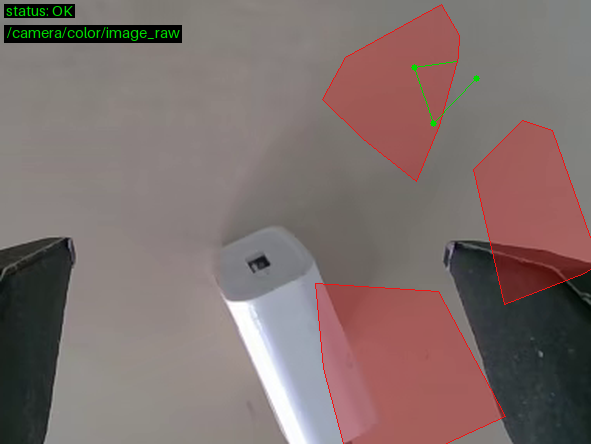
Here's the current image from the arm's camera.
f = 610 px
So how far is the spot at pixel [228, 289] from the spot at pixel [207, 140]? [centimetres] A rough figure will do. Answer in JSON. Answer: {"answer_cm": 4}
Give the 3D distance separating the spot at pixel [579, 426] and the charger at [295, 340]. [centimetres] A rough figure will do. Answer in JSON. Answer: {"answer_cm": 8}
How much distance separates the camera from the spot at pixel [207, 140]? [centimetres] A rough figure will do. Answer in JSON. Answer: {"answer_cm": 16}
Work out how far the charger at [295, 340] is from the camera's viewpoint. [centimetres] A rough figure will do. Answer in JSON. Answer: {"answer_cm": 15}
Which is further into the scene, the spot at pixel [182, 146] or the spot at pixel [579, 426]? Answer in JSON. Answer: {"answer": "spot at pixel [182, 146]"}
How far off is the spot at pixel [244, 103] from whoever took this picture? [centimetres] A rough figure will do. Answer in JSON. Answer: {"answer_cm": 16}
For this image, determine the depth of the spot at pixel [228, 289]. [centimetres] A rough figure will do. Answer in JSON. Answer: {"answer_cm": 16}
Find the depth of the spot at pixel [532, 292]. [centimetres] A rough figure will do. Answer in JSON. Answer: {"answer_cm": 9}
